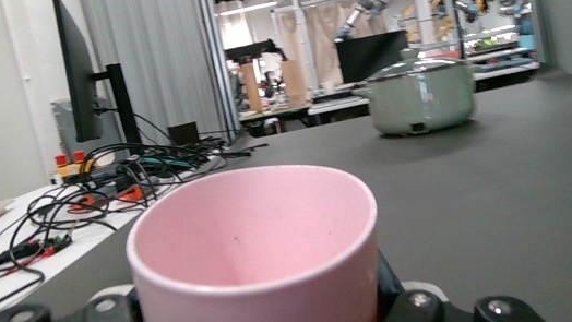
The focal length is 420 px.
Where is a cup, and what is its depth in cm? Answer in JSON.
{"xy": [253, 274], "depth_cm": 14.4}
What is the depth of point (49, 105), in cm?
225.7
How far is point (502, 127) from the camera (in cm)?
83.1
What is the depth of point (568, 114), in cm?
82.4
